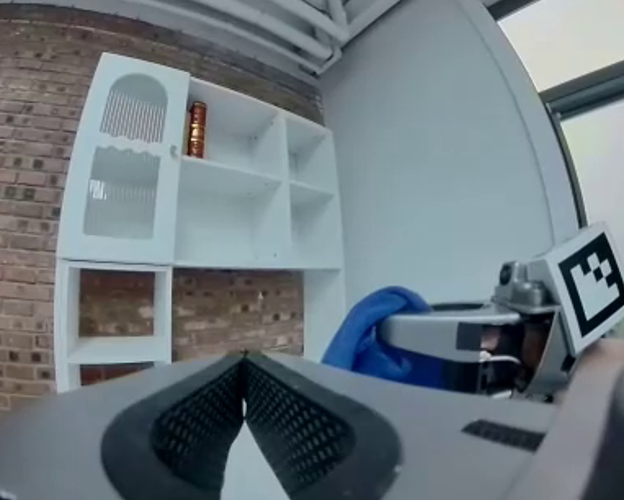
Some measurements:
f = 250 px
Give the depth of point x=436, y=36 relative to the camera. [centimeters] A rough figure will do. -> It's about 105cm away.
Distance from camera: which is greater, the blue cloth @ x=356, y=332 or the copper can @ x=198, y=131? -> It would be the copper can.
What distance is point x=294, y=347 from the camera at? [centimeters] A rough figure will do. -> I'd estimate 126cm.
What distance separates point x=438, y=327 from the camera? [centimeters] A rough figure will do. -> Roughly 17cm from the viewpoint.
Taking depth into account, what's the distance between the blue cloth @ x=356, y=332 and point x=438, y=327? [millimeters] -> Roughly 59mm.
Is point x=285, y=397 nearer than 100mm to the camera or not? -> yes
